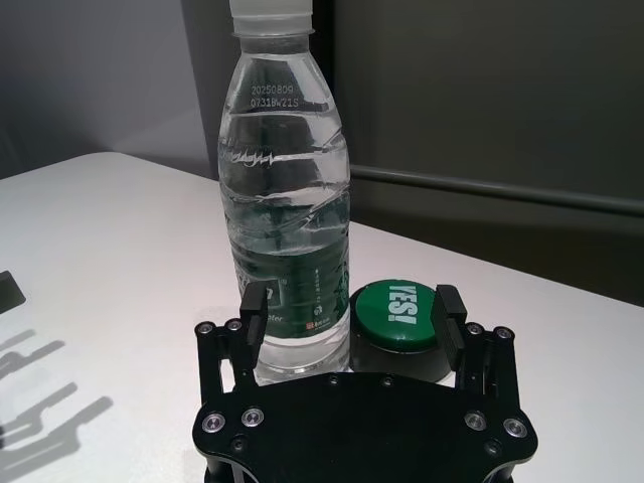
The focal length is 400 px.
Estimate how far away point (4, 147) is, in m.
0.782
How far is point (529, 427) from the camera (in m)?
0.101
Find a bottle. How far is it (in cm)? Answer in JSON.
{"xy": [283, 146], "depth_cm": 15.1}
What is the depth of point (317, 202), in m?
0.164
